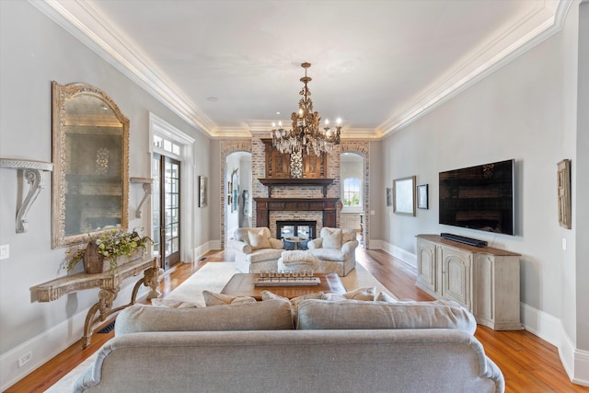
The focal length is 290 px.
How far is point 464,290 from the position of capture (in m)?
3.49

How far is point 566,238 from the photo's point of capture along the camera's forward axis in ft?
8.46

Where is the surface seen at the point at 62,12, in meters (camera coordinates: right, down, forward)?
(-2.11, -1.67, 2.62)

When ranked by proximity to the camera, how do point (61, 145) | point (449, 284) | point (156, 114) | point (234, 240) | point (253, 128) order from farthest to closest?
point (253, 128) > point (234, 240) > point (156, 114) > point (449, 284) > point (61, 145)

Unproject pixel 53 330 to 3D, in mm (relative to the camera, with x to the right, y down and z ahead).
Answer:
(-2217, 1238, 2662)

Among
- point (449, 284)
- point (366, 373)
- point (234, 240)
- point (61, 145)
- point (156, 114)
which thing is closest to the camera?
point (366, 373)

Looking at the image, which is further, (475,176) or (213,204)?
(213,204)

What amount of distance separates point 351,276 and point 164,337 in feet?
14.4

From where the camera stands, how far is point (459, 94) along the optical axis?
174 inches

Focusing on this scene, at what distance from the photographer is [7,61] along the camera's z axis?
2221mm

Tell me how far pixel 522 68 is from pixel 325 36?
88.6 inches

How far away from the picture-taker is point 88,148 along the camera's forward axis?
10.1 feet

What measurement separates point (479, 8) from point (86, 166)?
429 centimetres

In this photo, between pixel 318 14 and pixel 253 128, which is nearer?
pixel 318 14

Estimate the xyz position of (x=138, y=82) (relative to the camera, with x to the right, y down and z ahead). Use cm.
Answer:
(-218, -160, 404)

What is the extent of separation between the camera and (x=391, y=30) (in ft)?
10.5

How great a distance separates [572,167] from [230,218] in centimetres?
971

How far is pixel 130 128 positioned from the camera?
152 inches

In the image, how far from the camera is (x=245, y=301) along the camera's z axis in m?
1.64

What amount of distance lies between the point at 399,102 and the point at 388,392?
5379mm

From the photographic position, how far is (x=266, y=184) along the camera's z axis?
7621mm

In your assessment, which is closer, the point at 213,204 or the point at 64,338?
the point at 64,338

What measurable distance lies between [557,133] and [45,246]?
195 inches
